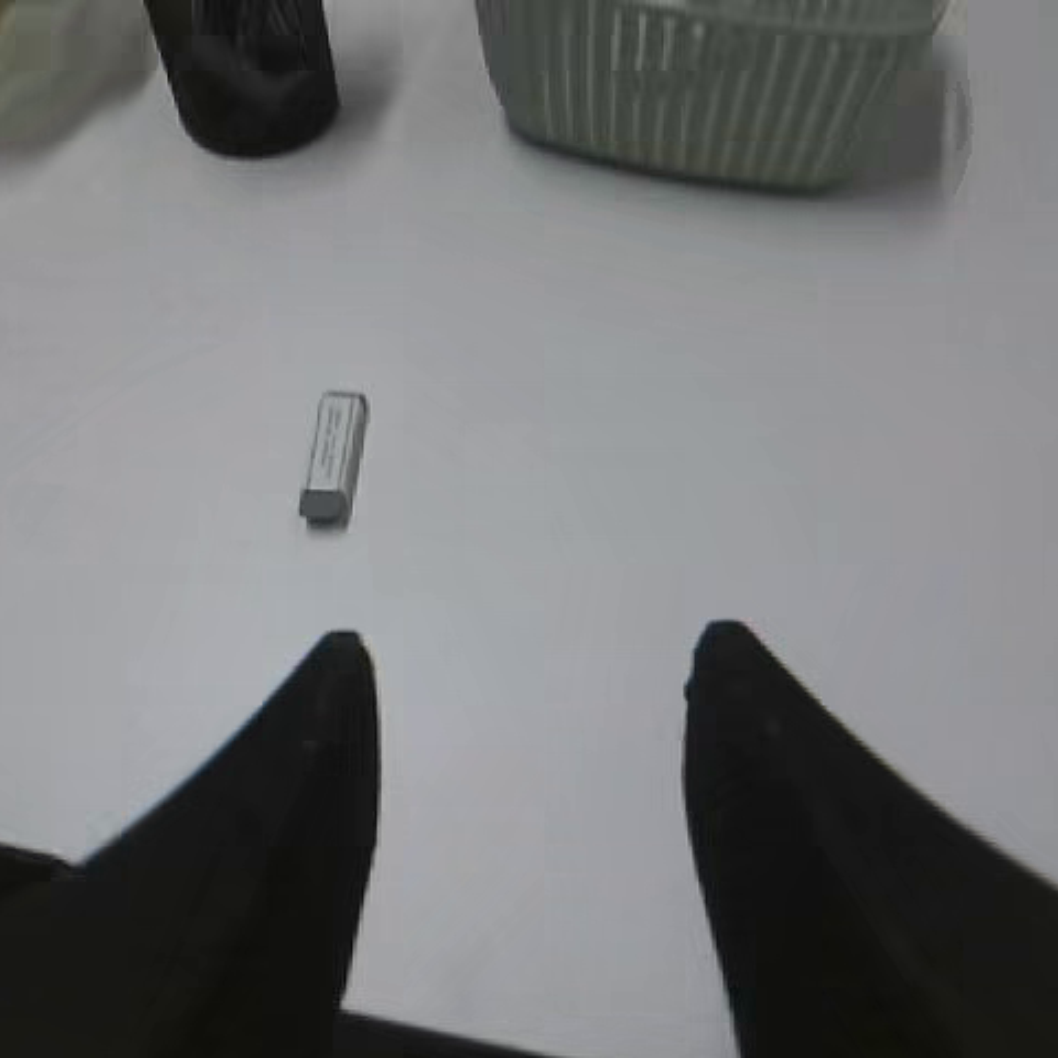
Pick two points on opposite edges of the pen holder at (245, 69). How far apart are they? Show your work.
Physical span ~ 7.2 cm
Edge pixels: (168, 79), (336, 79)
Span in pixels = 336 - 168 = 168 px
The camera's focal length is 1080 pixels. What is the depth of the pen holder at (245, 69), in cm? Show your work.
Distance from the camera = focal length * physical span / span in pixels = 1080 * 7.2 / 168 = 46.3 cm
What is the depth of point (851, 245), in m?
0.471
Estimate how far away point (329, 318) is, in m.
0.443
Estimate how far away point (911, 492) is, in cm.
40.1
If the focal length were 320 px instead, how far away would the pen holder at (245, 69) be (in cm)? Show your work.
Distance from the camera = focal length * physical span / span in pixels = 320 * 7.2 / 168 = 13.7 cm
